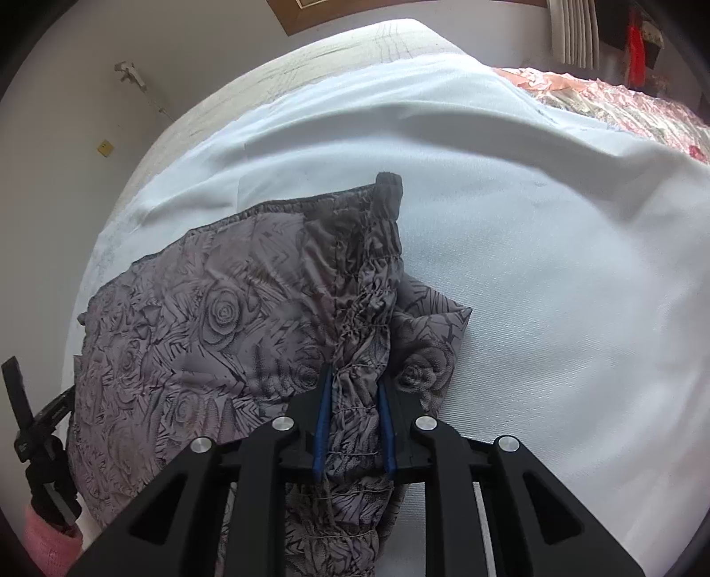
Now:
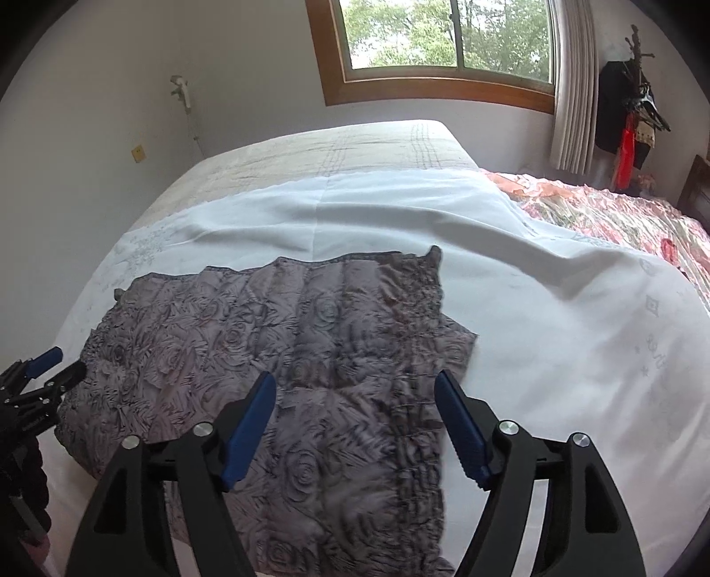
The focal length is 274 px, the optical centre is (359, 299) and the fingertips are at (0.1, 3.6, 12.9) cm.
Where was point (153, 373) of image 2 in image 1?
[85, 408]
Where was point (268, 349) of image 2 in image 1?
[152, 379]
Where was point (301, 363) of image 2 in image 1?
[188, 398]
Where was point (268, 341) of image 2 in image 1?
[152, 367]
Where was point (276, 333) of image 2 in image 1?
[159, 354]
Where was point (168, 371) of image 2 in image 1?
[91, 406]
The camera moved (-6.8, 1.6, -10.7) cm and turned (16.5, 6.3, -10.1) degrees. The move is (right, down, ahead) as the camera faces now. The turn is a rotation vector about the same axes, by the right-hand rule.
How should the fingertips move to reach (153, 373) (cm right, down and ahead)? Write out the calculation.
Match in image 1: (85, 408)
Lens distortion: too large to triangulate
Estimated depth ≈ 17.4 cm
Right of the camera ≈ -17.2 cm
Down from the camera ≈ 6.1 cm
Offset = (right, down, depth) - fingertips = (-17.2, 6.1, 17.4) - (0.1, 3.6, 12.9) = (-17.3, 2.5, 4.5) cm
Between the fingers? no
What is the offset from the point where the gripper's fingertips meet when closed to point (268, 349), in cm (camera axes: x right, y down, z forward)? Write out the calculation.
Match in image 1: (152, 379)
Lens distortion: too large to triangulate
Estimated depth ≈ 19.0 cm
Right of the camera ≈ -6.6 cm
Down from the camera ≈ 3.6 cm
Offset = (right, down, depth) - fingertips = (-6.6, 3.6, 19.0) - (0.1, 3.6, 12.9) = (-6.7, 0.0, 6.1) cm
Between the fingers? no
